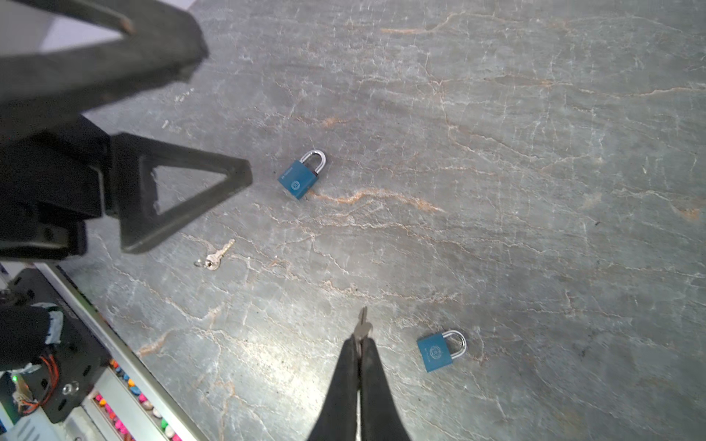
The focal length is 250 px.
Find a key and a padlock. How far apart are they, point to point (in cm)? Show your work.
Key: pixel (214, 258), depth ≈ 29.7 cm
Padlock: pixel (298, 179), depth ≈ 29.9 cm
Gap in the image plane ≈ 13.4 cm
Depth gap = 29.9 - 29.7 = 0.2 cm
Total distance = √(gap in the image plane² + depth gap²) = √(13.4² + 0.2²) = 13.4 cm
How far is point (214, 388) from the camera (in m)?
0.252
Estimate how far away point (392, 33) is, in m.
0.372
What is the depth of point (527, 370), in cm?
21.3
